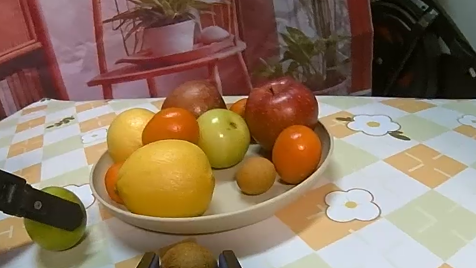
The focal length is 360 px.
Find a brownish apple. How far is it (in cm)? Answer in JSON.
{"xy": [198, 95], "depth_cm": 30.5}
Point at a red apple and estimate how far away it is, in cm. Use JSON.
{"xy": [280, 104], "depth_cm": 25.7}
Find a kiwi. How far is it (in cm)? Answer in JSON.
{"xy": [187, 265], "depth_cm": 14.0}
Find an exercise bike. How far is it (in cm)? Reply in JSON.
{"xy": [423, 54], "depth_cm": 96.0}
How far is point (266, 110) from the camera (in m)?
0.26
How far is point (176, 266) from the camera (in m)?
0.14
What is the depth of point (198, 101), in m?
0.30
